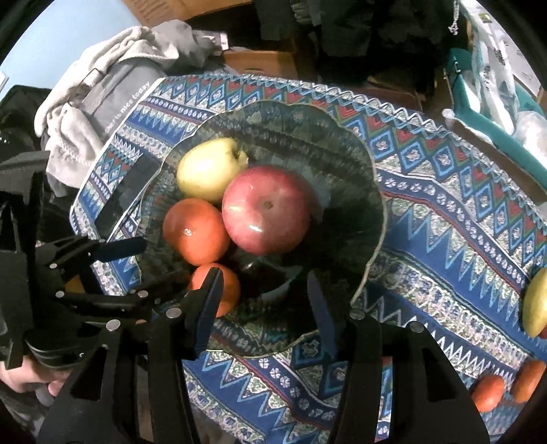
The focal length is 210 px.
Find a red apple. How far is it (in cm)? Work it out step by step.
Pixel: (265, 204)
Opposite edges: (260, 166), (271, 254)
Span in pixels = sqrt((271 - 260)^2 + (254 - 166)^2) = 89 px
Physical span: about 6.8 cm
Depth = focal length * physical span / span in pixels = 210 * 6.8 / 89 = 16.0 cm
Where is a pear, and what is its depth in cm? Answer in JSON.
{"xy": [205, 170], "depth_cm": 18.5}
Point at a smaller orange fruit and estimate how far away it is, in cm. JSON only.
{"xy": [194, 230], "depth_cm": 17.3}
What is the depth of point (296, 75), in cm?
59.0
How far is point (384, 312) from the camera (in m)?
0.129
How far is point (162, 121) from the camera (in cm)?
32.5
